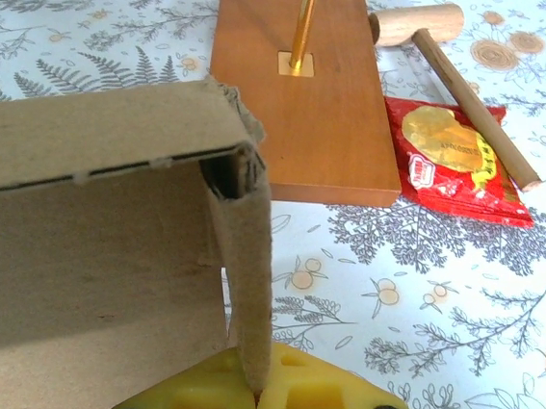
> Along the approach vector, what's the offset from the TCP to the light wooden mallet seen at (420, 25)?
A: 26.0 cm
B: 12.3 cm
A
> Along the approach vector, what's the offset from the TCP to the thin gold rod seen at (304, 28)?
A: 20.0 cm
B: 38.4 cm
A
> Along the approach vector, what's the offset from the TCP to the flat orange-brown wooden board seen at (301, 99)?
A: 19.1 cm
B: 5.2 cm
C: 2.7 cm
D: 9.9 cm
A
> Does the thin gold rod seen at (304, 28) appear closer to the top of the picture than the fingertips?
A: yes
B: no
A
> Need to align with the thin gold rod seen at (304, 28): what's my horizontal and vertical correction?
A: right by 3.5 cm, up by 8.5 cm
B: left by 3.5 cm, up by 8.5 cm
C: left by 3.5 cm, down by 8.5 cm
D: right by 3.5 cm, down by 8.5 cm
A
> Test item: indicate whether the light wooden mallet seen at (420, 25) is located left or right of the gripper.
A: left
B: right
B
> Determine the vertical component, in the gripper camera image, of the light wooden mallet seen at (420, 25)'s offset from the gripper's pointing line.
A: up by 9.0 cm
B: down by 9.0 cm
A
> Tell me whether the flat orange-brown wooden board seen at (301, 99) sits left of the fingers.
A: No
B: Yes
A
